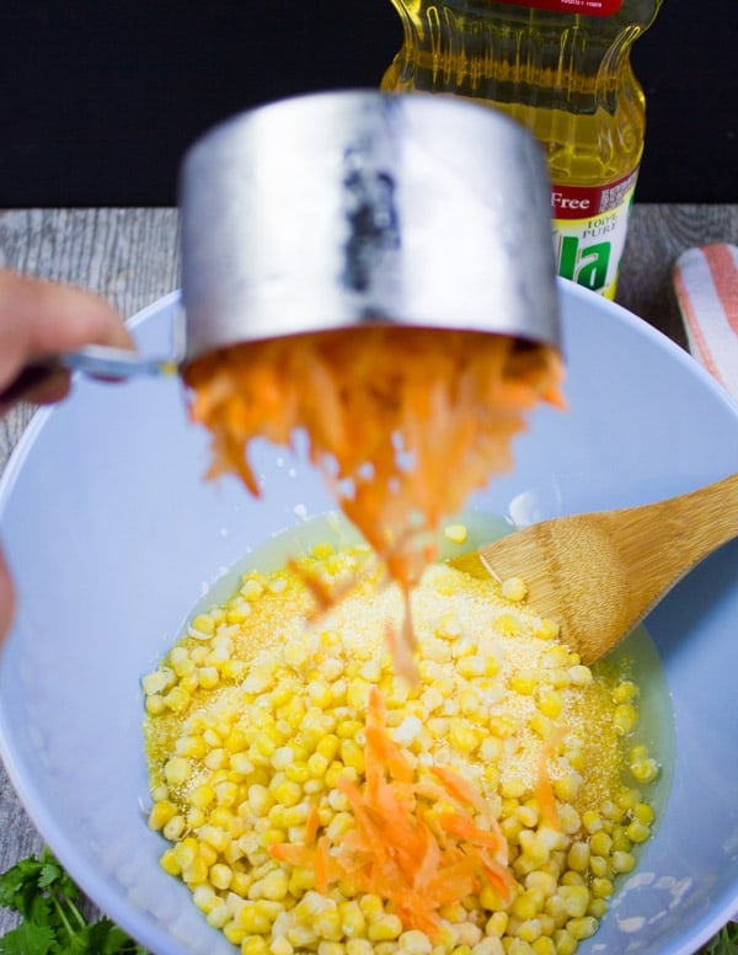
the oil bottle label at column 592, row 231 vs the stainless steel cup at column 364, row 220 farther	The oil bottle label
